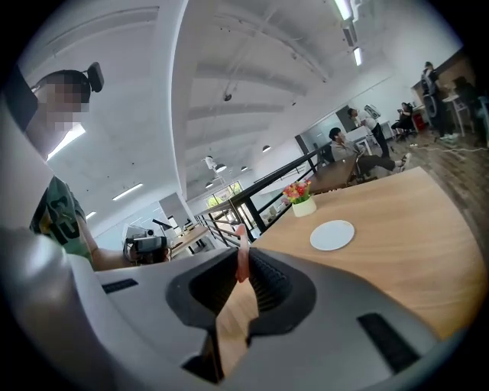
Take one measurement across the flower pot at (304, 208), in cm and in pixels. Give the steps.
Real size ≈ 12.0 cm
Edge pixels: (294, 211), (315, 203)
Size in pixels = √((315 - 294)² + (211 - 203)²) = 22 px
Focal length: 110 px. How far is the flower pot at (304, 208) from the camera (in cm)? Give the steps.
Distance = focal length · real size / size in pixels = 110 · 12.0 / 22 = 60.0 cm
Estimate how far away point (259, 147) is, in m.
7.765
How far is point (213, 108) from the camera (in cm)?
313.7
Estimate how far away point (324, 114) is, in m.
4.363
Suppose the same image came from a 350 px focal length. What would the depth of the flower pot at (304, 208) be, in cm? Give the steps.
Distance = focal length · real size / size in pixels = 350 · 12.0 / 22 = 190.9 cm
